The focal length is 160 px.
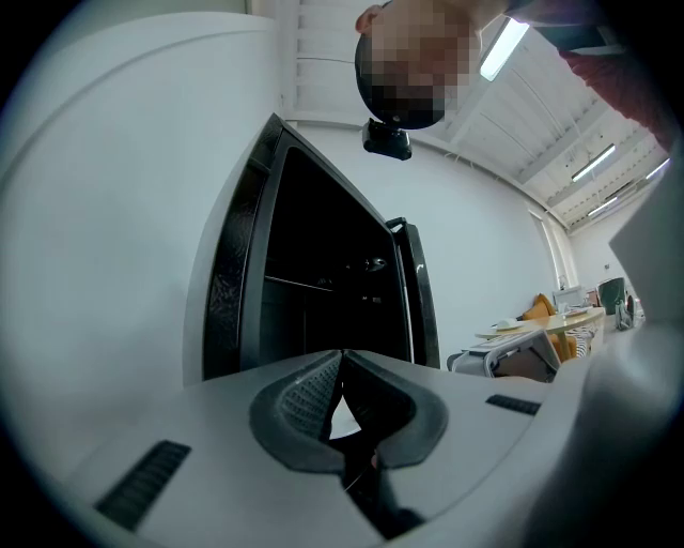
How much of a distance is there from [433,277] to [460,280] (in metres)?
0.286

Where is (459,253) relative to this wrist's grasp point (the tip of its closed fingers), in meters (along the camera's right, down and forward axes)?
(1.031, -0.226, 1.134)

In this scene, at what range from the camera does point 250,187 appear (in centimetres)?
10.6

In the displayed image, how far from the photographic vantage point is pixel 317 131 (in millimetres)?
1457

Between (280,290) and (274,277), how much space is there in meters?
0.057

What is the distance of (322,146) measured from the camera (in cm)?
138.3

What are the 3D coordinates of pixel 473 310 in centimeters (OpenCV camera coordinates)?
(110.7, 32.2, 111.2)

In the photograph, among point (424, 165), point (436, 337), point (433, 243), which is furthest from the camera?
point (424, 165)

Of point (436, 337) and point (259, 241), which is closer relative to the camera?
point (259, 241)

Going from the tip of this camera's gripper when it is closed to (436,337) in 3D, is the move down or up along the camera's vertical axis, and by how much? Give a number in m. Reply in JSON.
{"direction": "down", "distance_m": 0.096}

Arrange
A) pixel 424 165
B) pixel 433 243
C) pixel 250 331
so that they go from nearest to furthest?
pixel 250 331 < pixel 433 243 < pixel 424 165

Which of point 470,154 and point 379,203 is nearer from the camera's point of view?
point 379,203

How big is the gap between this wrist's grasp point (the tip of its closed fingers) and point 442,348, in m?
1.247

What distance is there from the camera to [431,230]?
1261 millimetres

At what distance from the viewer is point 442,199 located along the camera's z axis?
1.399m

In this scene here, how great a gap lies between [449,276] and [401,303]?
109.4 cm

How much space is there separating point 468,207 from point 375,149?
1.868 metres

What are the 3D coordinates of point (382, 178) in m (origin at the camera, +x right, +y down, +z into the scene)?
(0.373, -0.876, 1.350)

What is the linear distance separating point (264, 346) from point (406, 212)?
1366mm

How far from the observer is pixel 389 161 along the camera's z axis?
1.444 meters

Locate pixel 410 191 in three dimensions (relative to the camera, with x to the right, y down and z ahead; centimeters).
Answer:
(65.0, -76.7, 135.6)

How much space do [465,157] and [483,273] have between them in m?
1.707

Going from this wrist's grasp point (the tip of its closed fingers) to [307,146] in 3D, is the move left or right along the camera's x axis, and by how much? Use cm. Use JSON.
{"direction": "left", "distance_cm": 5.8}

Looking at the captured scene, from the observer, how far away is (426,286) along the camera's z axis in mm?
358

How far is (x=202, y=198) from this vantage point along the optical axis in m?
0.450

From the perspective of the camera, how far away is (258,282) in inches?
4.22

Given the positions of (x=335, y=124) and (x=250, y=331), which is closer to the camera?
(x=250, y=331)
